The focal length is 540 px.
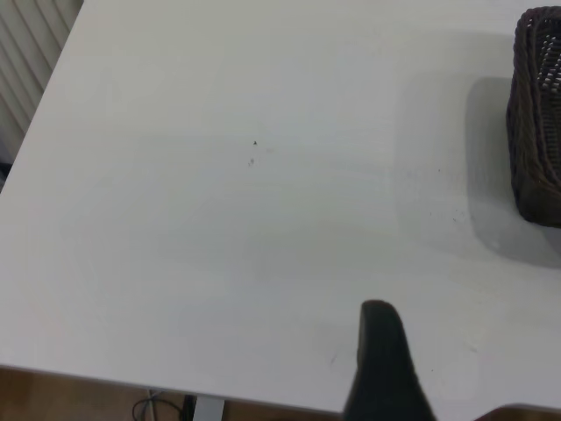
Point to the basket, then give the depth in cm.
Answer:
(536, 123), 40.8 cm

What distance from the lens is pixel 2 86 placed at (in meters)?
0.800

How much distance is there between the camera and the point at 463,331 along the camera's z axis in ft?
1.393

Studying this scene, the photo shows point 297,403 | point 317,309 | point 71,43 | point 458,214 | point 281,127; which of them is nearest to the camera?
point 297,403

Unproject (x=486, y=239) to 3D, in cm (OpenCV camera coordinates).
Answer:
(17.2, 2.0, 46.3)

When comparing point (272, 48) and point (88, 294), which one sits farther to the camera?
point (272, 48)

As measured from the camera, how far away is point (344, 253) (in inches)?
17.88

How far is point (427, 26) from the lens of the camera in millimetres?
583

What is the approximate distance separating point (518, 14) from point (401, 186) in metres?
0.268

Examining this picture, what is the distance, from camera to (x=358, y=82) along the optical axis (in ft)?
1.784

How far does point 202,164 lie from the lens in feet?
1.618

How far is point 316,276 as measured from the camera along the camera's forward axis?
443 millimetres

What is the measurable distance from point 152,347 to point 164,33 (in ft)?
1.087

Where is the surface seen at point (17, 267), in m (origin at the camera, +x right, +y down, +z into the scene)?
(-0.221, 0.042, 0.445)

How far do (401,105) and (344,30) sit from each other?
0.113 m

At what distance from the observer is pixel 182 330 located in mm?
422

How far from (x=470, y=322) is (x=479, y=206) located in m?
0.109

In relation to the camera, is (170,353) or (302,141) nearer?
(170,353)
